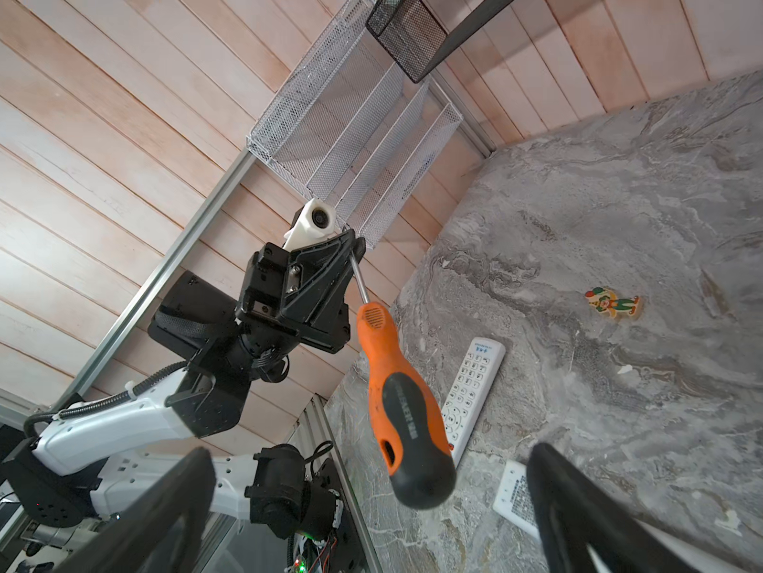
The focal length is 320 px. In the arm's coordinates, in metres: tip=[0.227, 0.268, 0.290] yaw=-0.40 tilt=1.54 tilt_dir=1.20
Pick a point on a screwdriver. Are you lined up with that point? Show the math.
Screwdriver: pixel (405, 416)
Spot straight below the gripper: below the picture
Gap right in the picture ≈ -0.004 m
Gap up in the picture ≈ 0.032 m
Picture right, in the arm's axes = (cos(yaw), sin(yaw)) = (cos(-0.40), sin(-0.40)) = (0.921, -0.389)
Picture up, in the arm's axes = (-sin(yaw), cos(yaw)) = (0.389, 0.921)
Move = gap right × picture right + gap up × picture up = -0.004 × (0.921, -0.389) + 0.032 × (0.389, 0.921) = (0.009, 0.031) m
Goal = tip + move = (0.227, 0.268) + (0.009, 0.031) = (0.236, 0.299) m
Length of the move = √(0.009² + 0.031²) = 0.032 m
Lined up (within 0.02 m)? 0.032 ≥ 0.02, so no
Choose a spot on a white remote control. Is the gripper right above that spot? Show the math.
White remote control: pixel (479, 368)
Spot straight below the gripper: below the picture
Gap right in the picture ≈ -0.050 m
Gap up in the picture ≈ 0.250 m
Picture right, in the arm's axes = (cos(yaw), sin(yaw)) = (cos(-0.40), sin(-0.40)) = (0.921, -0.389)
Picture up, in the arm's axes = (-sin(yaw), cos(yaw)) = (0.389, 0.921)
Move = gap right × picture right + gap up × picture up = -0.050 × (0.921, -0.389) + 0.250 × (0.389, 0.921) = (0.051, 0.250) m
Goal = tip + move = (0.227, 0.268) + (0.051, 0.250) = (0.278, 0.518) m
Length of the move = √(0.051² + 0.250²) = 0.255 m
Lined up (within 0.02 m)? 0.255 ≥ 0.02, so no
